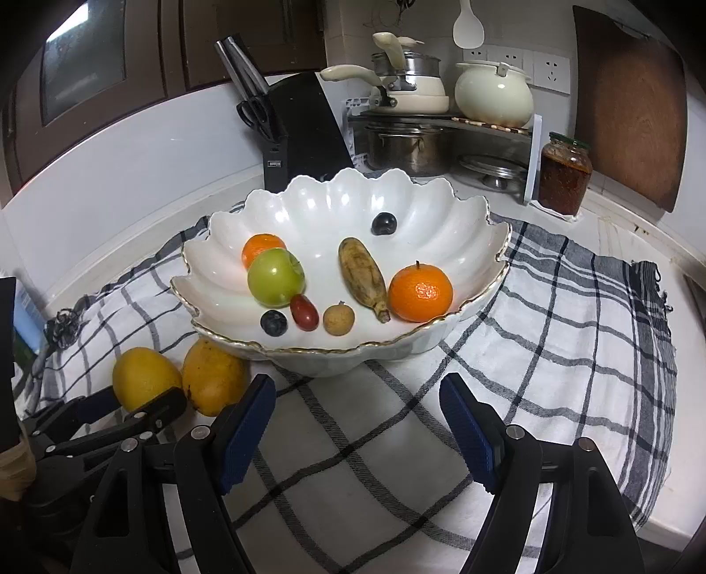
Operator: Filling the blank in 'the cream kettle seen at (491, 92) is to the ___ of the green apple', which word makes it true, right or left?
Robot: right
Operator: If a cloth were dragged sideways across the view toward the left, which would be the final one it met, the green apple or the cream kettle?
Robot: the green apple
Operator: If a depth map placed the black knife block seen at (312, 148) at the distance where the green apple really is, would the mapped distance for the black knife block seen at (312, 148) be too low or too high?
Robot: too low
Operator: Suppose a leash fixed at the camera lets a toy go as far as the green apple at most. Could the toy get to the cream kettle?
Robot: no
